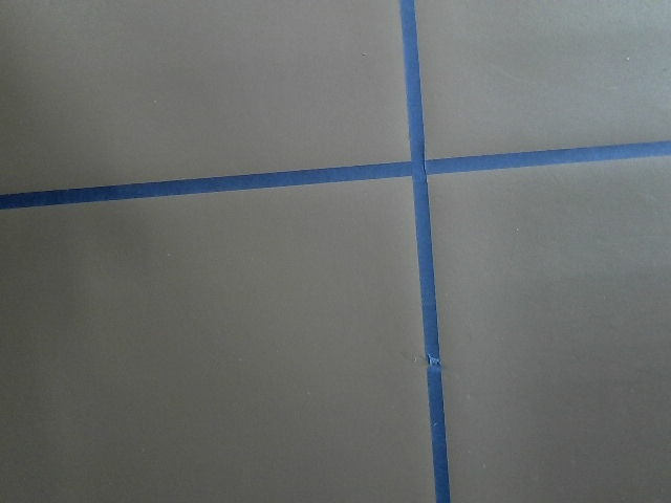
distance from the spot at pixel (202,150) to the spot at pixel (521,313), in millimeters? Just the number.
248
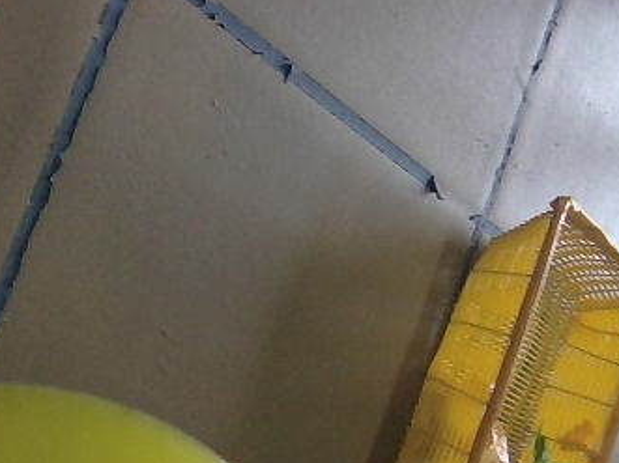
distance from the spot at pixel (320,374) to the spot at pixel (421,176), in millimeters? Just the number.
161
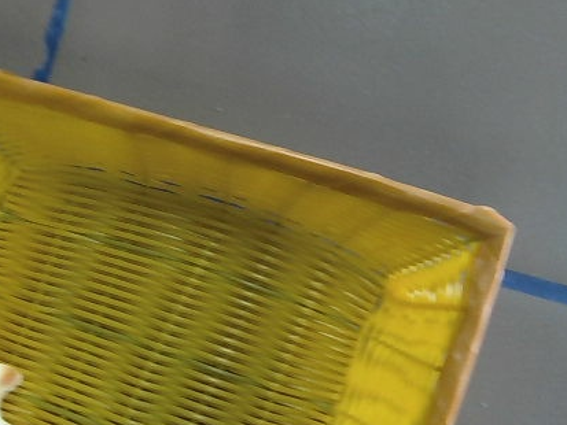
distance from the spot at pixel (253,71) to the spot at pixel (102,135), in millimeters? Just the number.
101
